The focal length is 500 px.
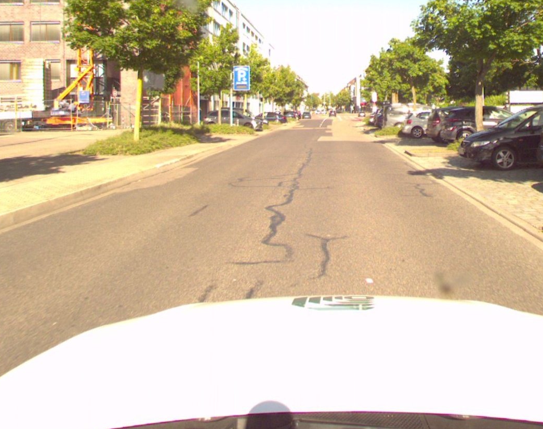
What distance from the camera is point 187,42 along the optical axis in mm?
18651

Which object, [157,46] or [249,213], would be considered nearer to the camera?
[249,213]

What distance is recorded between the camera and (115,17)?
16.4 m

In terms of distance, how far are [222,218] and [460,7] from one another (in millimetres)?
11089

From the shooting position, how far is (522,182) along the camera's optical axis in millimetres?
9708

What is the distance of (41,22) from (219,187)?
127 ft

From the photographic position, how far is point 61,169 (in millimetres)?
13228

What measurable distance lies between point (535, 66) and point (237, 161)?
3906 centimetres

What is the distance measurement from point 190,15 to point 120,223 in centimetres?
1186

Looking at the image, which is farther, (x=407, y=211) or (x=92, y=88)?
(x=92, y=88)

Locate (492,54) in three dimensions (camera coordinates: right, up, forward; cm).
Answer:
(735, 514, 1542)

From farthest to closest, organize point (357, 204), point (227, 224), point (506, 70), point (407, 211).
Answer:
point (506, 70)
point (357, 204)
point (407, 211)
point (227, 224)

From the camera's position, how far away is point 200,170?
44.4ft

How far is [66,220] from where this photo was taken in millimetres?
7646

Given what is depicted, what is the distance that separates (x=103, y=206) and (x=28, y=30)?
39593mm

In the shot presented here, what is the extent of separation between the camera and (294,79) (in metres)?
72.7

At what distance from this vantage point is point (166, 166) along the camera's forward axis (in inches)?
562

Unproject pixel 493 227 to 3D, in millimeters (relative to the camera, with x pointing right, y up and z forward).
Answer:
(2874, -178, 6405)

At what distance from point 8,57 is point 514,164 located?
42394 millimetres

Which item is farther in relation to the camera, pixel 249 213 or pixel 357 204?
pixel 357 204

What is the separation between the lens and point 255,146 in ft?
72.1

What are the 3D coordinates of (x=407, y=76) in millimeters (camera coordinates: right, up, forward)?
(8425, 8296, 29601)

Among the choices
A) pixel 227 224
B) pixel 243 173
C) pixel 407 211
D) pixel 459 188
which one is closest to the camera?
pixel 227 224
